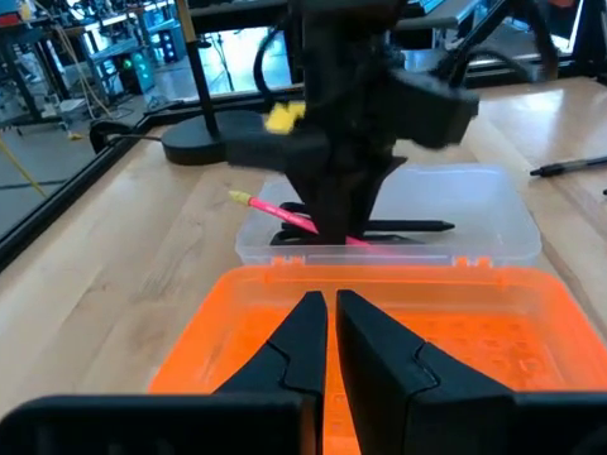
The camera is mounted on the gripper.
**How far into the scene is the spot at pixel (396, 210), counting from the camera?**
Approximately 39 centimetres

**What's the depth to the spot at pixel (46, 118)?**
Approximately 376 centimetres

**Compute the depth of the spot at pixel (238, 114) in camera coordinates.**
Approximately 64 centimetres

